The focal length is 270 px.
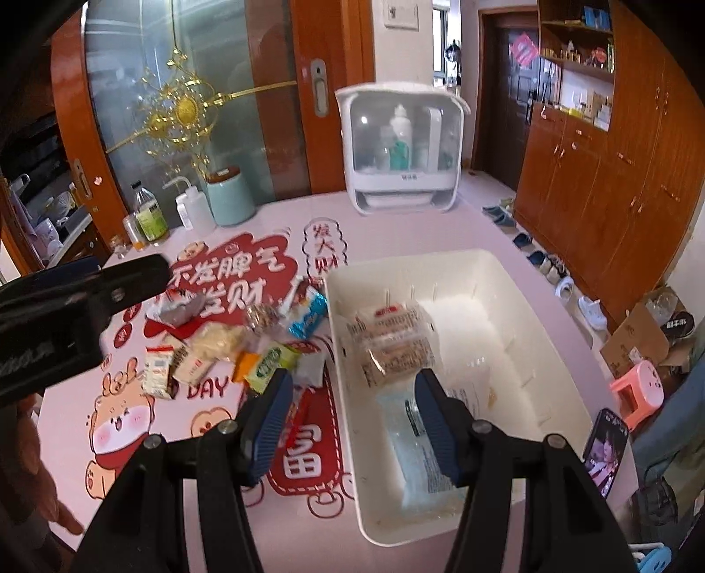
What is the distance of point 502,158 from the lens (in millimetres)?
2387

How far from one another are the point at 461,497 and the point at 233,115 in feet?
2.803

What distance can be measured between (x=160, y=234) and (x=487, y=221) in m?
0.872

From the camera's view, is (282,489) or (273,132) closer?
(282,489)

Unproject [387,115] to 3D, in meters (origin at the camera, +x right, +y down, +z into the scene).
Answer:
(0.072, -0.394, 0.463)

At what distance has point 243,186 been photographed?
1.910 ft

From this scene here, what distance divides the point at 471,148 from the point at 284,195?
114.72 inches

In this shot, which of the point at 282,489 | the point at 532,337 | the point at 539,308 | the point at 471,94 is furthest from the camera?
the point at 471,94

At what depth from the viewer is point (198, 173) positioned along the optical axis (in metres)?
0.604

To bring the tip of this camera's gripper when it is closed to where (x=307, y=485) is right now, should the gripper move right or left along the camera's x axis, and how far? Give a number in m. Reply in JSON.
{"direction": "left", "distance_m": 0.051}

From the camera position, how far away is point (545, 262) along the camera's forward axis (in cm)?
148.0

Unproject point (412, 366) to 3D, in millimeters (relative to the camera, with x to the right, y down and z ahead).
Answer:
(68, 71, 296)

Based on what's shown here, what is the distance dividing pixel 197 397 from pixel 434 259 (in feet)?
1.274

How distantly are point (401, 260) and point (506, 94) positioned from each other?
3099 mm

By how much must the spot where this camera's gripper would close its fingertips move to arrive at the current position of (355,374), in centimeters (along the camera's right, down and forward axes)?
(0.1, 4.5, 17.3)

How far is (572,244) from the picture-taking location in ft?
4.478

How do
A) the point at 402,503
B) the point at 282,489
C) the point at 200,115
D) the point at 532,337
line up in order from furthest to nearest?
the point at 200,115, the point at 532,337, the point at 282,489, the point at 402,503

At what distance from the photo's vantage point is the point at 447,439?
7.6 centimetres

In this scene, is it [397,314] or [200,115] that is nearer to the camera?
[397,314]

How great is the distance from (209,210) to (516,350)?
0.721 metres

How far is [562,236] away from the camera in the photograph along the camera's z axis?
144.6 centimetres

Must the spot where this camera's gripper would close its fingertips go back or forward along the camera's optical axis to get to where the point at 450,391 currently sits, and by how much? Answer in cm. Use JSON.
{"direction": "forward", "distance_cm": 12.2}

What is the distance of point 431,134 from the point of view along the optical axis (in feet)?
1.504

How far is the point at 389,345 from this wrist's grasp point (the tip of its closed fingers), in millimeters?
178

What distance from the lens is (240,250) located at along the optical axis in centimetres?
55.0

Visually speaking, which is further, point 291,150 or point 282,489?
point 291,150

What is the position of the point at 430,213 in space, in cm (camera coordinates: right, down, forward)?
(18.5, -21.4, 60.2)
